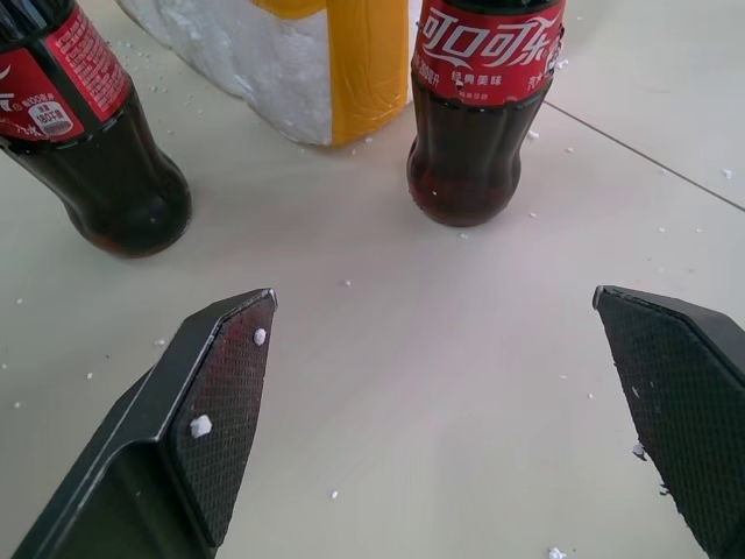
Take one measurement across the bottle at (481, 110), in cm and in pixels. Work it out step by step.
True size ~ 4.7 cm
Edges: (416, 106), (534, 115)
Size in the image = sqrt((534 - 416)**2 + (115 - 106)**2) = 118 px
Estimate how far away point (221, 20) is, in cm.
22.0
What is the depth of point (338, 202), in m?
0.252
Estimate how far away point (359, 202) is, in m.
0.251
